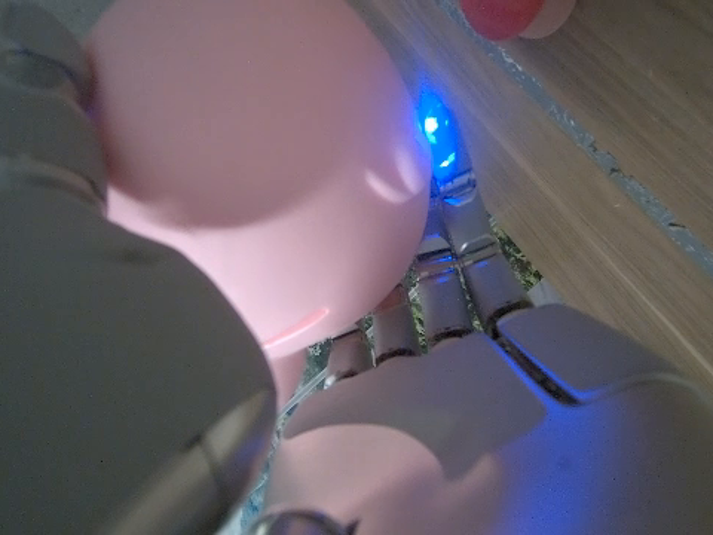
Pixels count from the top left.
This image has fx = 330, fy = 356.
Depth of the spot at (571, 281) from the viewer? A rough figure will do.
Roughly 0.43 m from the viewpoint.
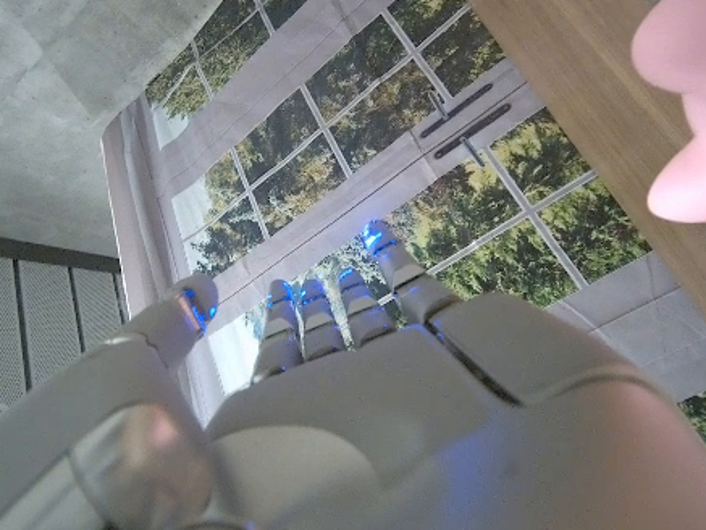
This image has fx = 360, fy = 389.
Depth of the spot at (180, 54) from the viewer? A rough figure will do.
Roughly 0.90 m from the viewpoint.
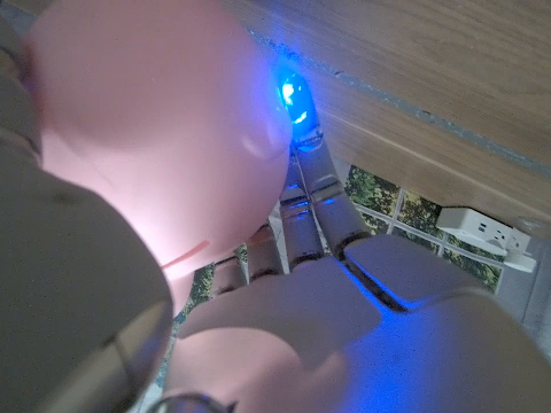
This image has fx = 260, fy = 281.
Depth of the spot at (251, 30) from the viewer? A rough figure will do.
Roughly 0.30 m from the viewpoint.
